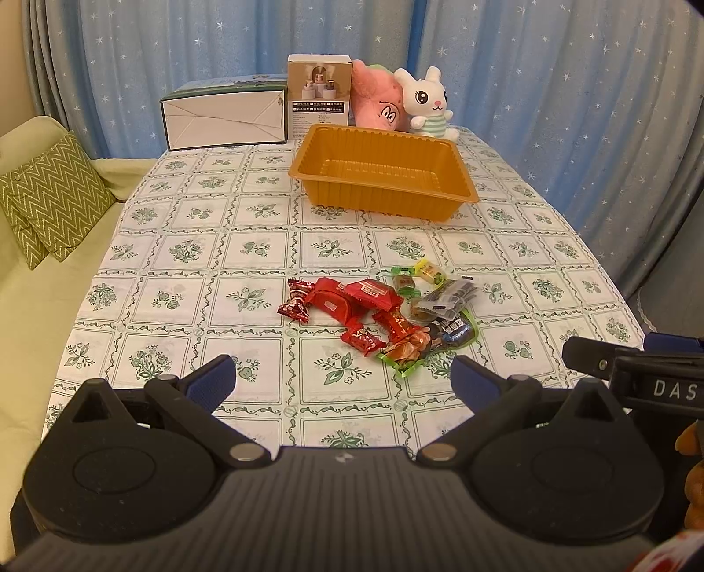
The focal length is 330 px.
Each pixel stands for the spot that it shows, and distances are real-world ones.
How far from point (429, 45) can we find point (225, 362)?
2.893 feet

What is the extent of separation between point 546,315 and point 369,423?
0.269 m

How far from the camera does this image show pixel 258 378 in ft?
0.962

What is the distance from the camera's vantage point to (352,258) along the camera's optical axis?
41.7cm

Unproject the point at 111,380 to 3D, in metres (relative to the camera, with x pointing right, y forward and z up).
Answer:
(-0.239, 0.264, -0.106)

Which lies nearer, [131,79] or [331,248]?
[331,248]

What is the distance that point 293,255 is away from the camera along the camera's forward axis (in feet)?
1.357

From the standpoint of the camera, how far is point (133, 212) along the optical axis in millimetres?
451

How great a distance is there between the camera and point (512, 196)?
56.5 centimetres

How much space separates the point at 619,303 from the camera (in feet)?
1.256

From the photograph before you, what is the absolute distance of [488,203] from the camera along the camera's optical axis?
1.757 feet

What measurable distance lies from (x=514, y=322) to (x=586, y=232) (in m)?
1.061

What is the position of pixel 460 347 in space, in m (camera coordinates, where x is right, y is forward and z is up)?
(0.124, 0.330, -0.074)

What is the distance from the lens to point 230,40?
0.740m

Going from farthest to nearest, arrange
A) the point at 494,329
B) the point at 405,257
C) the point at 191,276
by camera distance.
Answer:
the point at 405,257
the point at 191,276
the point at 494,329

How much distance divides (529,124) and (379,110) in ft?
1.794

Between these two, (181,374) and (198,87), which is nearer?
(181,374)

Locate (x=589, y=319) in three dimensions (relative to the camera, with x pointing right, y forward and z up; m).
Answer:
(0.342, 0.361, -0.057)

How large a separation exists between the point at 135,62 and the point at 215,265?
3.364 feet

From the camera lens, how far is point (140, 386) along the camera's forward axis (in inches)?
10.56

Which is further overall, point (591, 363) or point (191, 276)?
point (191, 276)

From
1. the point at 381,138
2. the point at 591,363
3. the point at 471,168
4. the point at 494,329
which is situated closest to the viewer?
the point at 591,363

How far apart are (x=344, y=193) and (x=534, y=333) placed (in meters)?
0.315
